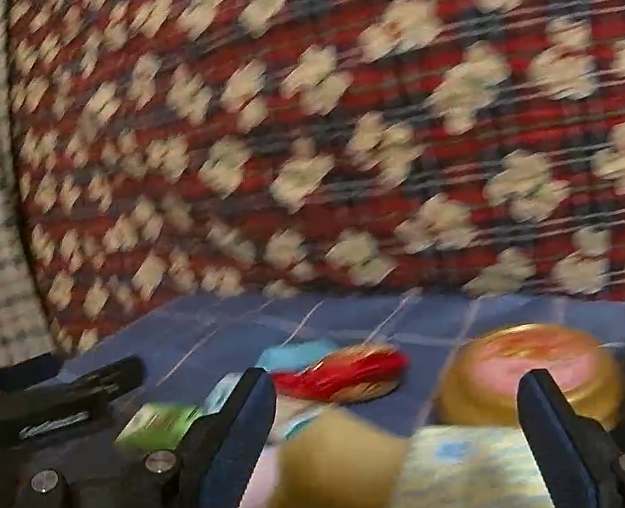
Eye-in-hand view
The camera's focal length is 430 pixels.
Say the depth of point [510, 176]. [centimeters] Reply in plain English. Roughly 37.8 cm.
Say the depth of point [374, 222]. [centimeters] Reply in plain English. Roughly 46.2 cm.
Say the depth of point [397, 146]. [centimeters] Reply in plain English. Roughly 41.9 cm.
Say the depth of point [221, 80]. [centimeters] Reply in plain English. Roughly 49.1 cm.
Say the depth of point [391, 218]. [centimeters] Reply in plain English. Roughly 45.2 cm.
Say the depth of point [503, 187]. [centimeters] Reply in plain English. Roughly 38.5 cm.
